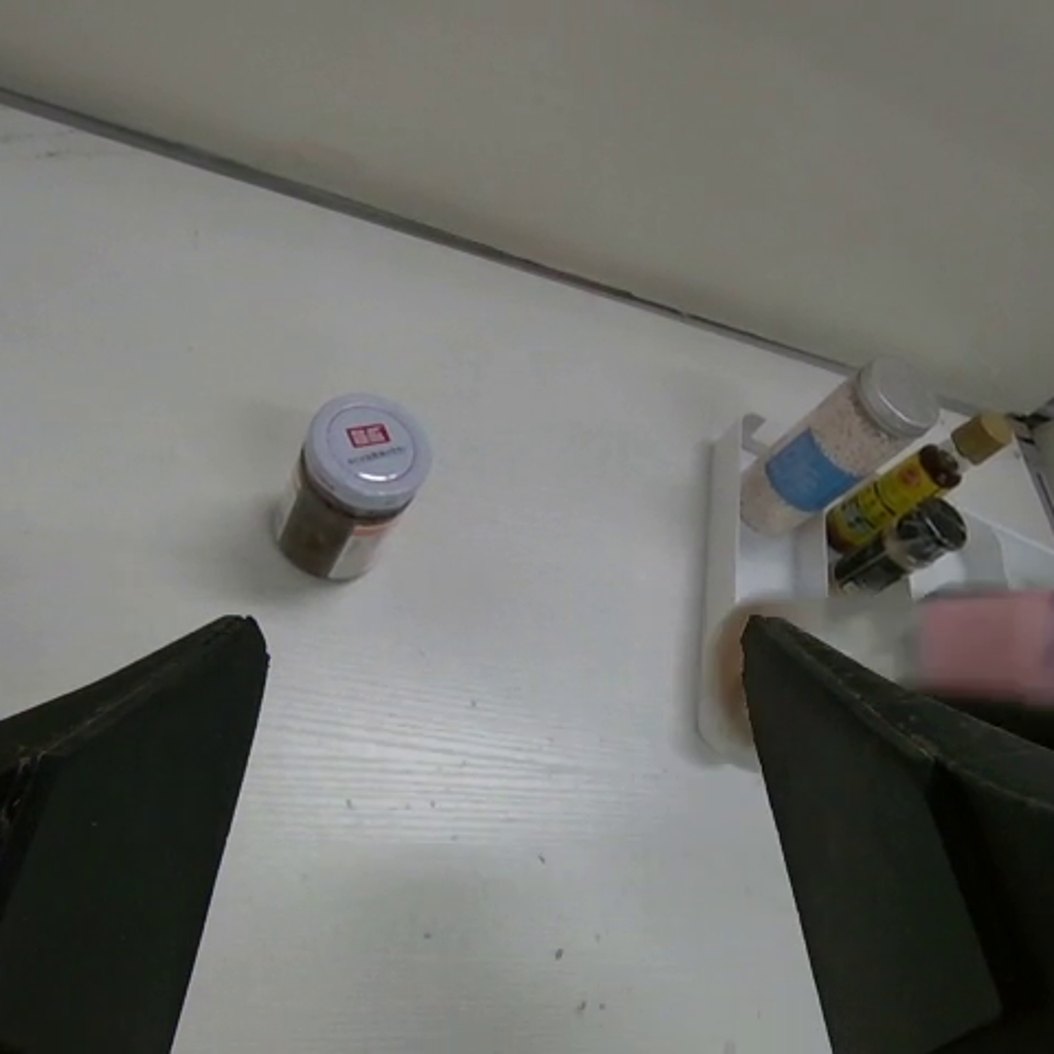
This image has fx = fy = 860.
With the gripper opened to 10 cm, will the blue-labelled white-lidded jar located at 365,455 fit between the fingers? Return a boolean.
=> True
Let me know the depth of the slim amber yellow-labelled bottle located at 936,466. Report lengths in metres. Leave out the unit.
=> 0.591
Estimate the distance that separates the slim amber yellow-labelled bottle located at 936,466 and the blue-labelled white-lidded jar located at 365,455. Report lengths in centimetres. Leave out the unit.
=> 40.1
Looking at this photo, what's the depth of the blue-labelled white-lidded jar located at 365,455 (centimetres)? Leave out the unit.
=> 41.2
